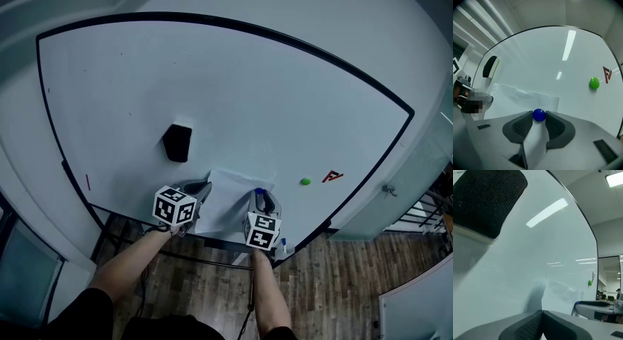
Say how far point column 487, row 285 is from point column 559, row 303. Report lengths in inches. Answer in a sentence.
A straight line from point column 487, row 285 to point column 559, row 303 would be 5.5 inches long.
Compute the depth of point column 585, row 225 in camera coordinates. Report lengths in inches. Answer in a sentence.
The photo places point column 585, row 225 at a depth of 13.7 inches.
Let me know the depth of point column 549, row 278. Report lengths in inches. Answer in a sentence.
In this image, the depth of point column 549, row 278 is roughly 5.2 inches.
checking depth order, point column 611, row 289 or point column 559, row 303 nearer the camera? Answer in a sentence.
Weighing point column 611, row 289 against point column 559, row 303 for camera distance, the nearer is point column 559, row 303.
Ranking point column 512, row 244 and point column 487, row 285 by distance from the camera, which comes out farther? Answer in a sentence.
Comparing how far point column 512, row 244 and point column 487, row 285 are from the camera, the farther is point column 512, row 244.
